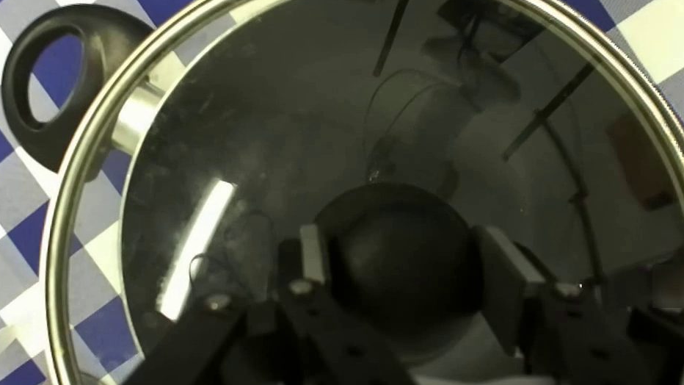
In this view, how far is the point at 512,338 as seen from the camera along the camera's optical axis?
14.2cm

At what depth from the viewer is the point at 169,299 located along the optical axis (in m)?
0.212

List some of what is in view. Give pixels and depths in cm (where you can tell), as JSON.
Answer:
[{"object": "black side handle", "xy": [21, 96]}, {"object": "lid", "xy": [282, 117], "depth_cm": 22.5}]

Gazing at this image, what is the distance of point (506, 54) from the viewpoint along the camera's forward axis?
230 millimetres

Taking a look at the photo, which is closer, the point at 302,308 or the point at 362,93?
the point at 302,308

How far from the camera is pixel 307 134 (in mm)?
225

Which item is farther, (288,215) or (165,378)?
(288,215)

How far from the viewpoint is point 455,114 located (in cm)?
22.9

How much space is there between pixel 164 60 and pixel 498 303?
160 mm

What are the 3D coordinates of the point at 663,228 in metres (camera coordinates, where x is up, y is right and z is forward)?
(-0.014, 0.126, 0.224)

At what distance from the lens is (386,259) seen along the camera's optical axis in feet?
0.539

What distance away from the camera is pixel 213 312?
0.111m

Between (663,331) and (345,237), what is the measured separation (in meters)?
0.086

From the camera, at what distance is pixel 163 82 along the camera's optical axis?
8.67 inches

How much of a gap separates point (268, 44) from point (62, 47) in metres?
0.191

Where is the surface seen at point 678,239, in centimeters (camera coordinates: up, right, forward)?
(-1.8, 13.1, 22.2)

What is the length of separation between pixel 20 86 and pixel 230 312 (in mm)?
190

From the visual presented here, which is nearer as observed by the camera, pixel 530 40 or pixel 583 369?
pixel 583 369
